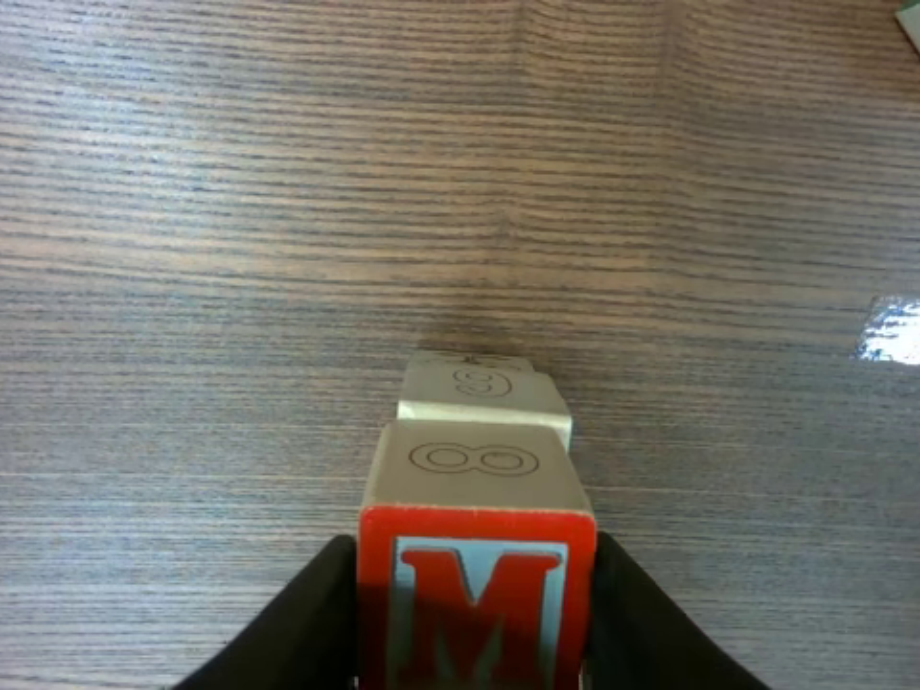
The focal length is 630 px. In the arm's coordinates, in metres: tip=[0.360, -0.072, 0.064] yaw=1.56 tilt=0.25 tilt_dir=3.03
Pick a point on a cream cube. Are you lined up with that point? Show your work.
Cream cube: at (480, 384)
Going straight down, the gripper lands at: (466, 567)
Offset right in the picture ~ 0.003 m
Offset up in the picture ~ 0.019 m
Picture right, in the arm's axes = (cos(yaw), sin(yaw)) = (cos(1.56), sin(1.56)) = (0.011, 1.000)
Picture up, in the arm's axes = (-sin(yaw), cos(yaw)) = (-1.000, 0.011)
Move = offset right * picture right + offset up * picture up = 0.003 * (0.011, 1.000) + 0.019 * (-1.000, 0.011) = (-0.019, 0.003) m
New position = tip + move = (0.360, -0.072) + (-0.019, 0.003) = (0.341, -0.069) m
Length of the move = sqrt((-0.019)**2 + 0.003**2) = 0.019 m
Lined up (within 0.02 m)? 0.019 < 0.02, so yes
